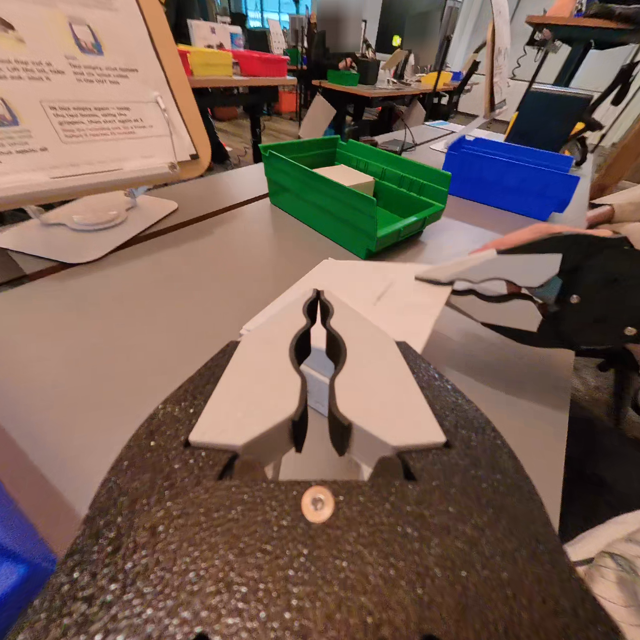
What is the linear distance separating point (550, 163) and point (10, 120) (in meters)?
1.04

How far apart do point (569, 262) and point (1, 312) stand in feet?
1.80

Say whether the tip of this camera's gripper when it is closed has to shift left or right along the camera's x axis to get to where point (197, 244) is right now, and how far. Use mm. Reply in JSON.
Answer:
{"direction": "left", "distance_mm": 196}

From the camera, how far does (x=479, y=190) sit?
663 millimetres

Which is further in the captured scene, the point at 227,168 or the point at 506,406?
the point at 227,168

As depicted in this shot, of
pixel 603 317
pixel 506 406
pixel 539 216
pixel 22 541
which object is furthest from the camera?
pixel 539 216

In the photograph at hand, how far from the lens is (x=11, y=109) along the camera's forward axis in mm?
283

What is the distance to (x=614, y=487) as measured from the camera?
0.28m

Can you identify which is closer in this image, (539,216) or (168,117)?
(168,117)

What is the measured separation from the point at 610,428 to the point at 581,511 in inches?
5.01

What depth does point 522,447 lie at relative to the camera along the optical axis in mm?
245

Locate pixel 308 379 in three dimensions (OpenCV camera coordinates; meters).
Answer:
(-0.009, 0.049, 0.223)

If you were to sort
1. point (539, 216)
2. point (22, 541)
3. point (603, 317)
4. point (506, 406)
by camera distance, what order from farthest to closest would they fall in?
point (539, 216), point (506, 406), point (603, 317), point (22, 541)

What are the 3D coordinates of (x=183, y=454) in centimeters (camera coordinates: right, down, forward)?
(-3.2, 3.1, 6.2)

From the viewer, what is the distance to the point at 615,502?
269 millimetres

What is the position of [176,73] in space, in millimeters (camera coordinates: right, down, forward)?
(-200, -345, 375)

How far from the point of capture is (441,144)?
3.561 ft

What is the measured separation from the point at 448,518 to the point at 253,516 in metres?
0.04

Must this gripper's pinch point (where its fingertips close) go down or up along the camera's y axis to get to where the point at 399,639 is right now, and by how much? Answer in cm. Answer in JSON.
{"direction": "down", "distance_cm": 5.8}

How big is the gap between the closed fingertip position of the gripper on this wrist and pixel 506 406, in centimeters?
24.7

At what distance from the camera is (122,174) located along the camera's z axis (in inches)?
13.32

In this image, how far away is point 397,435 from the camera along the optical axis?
0.217 ft

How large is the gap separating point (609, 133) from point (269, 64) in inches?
183.16

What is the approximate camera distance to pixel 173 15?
179.5 centimetres

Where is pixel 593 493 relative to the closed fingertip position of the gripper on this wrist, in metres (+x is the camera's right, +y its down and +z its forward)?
(0.281, 0.193, 0.124)

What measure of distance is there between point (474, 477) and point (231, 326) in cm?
29.4

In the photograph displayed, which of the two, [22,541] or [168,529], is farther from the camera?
[22,541]
